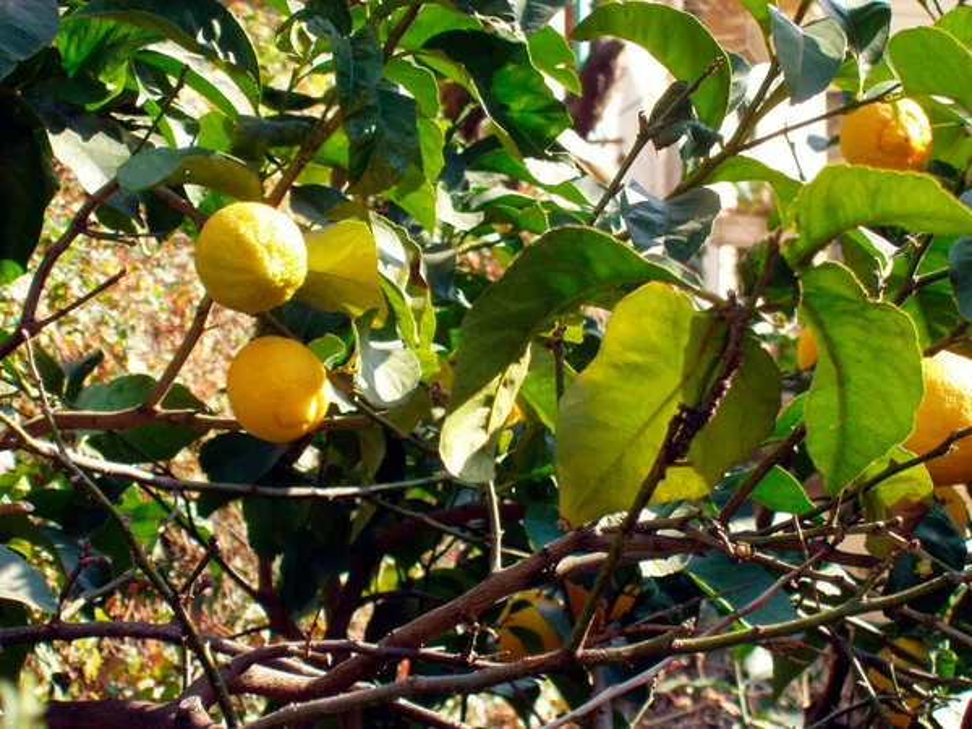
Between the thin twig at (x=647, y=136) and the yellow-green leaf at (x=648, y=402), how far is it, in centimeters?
The yellow-green leaf at (x=648, y=402) and the thin twig at (x=647, y=136) are 24.4 centimeters apart.
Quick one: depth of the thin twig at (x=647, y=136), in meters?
Measured from the camera, the thin twig at (x=647, y=136) is 1.110 meters away.
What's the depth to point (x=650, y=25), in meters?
The distance from the camera to point (x=650, y=25) is 1.144 meters.
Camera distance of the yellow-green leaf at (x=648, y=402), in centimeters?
The yellow-green leaf at (x=648, y=402) lies at roughly 92.8 centimeters from the camera.
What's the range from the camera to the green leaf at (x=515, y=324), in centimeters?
Measured from the camera, the green leaf at (x=515, y=324) is 89.0 centimeters away.
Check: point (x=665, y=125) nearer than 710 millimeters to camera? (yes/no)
no
